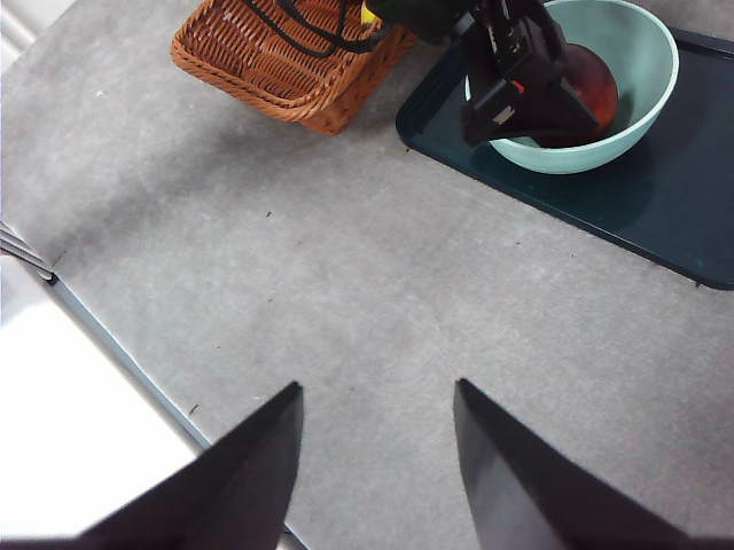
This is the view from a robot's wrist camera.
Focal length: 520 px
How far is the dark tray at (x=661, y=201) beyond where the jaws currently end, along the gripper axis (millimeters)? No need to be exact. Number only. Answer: 205
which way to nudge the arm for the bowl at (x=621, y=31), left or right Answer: right
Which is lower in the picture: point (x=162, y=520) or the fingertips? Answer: point (x=162, y=520)
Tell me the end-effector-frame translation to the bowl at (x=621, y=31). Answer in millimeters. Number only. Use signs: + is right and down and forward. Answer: (149, -95, 244)
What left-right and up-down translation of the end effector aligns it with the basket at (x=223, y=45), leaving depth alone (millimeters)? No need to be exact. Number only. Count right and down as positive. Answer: (-139, -95)
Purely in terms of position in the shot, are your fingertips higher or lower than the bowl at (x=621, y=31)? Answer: lower
